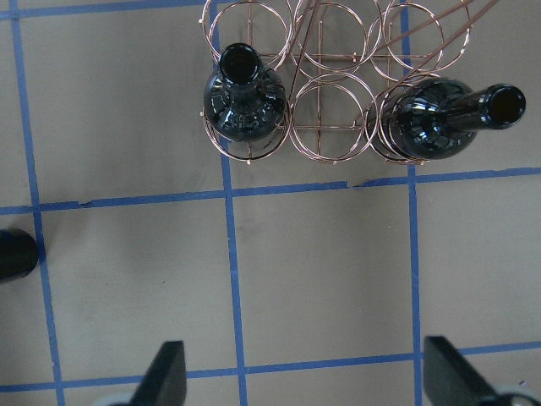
depth at the surface at (515, 183) (millimeters): 512
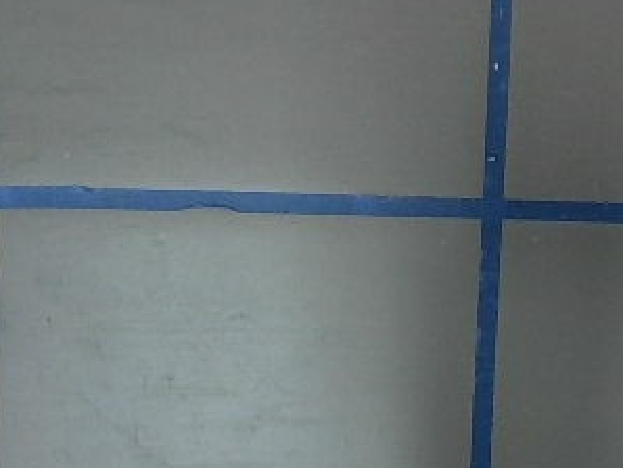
depth at the surface at (348, 354) (millimeters): 467
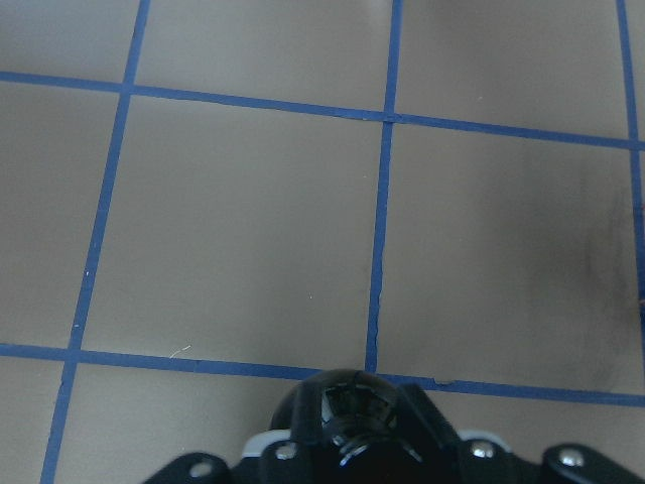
depth at the surface at (40, 49) (millimeters): 433
